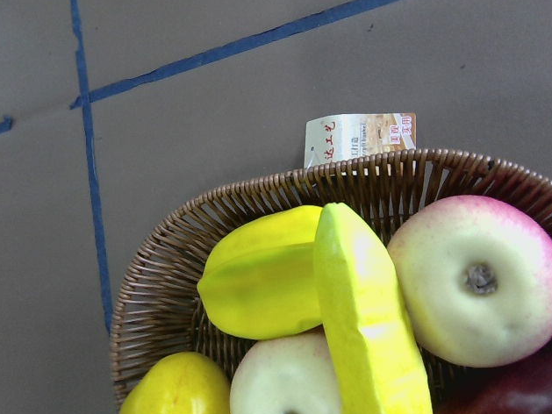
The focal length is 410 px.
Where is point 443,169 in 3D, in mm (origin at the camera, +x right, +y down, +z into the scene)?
(90, -20, 217)

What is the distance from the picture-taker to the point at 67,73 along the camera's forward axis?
35.9 cm

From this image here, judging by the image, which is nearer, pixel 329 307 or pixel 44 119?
pixel 329 307

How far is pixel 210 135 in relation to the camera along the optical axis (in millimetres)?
309

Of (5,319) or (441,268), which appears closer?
(441,268)

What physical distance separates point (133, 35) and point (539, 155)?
1.020ft

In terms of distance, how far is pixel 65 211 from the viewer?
354 mm

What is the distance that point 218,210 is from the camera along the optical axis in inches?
10.32

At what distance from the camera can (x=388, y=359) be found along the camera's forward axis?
16.6cm

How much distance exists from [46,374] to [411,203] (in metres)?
0.338

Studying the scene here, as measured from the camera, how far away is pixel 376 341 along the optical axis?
166 millimetres

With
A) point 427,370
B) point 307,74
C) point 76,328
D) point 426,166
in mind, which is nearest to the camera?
point 426,166

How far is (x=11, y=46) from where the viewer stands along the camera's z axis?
38.4 centimetres

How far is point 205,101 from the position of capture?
311mm

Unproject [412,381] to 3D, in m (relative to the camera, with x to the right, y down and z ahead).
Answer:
(0.056, 0.072, 0.168)

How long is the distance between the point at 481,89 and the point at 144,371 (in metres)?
0.289

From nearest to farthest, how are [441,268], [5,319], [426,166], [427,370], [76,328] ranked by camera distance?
[441,268] → [426,166] → [427,370] → [76,328] → [5,319]

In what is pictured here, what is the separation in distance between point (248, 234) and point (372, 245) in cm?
8.5

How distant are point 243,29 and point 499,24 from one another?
17.2 centimetres

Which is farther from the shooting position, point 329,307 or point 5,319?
point 5,319

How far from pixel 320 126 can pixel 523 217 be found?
0.137 m

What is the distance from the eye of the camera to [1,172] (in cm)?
38.3

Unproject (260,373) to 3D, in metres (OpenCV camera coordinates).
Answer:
(-0.008, 0.084, 0.205)
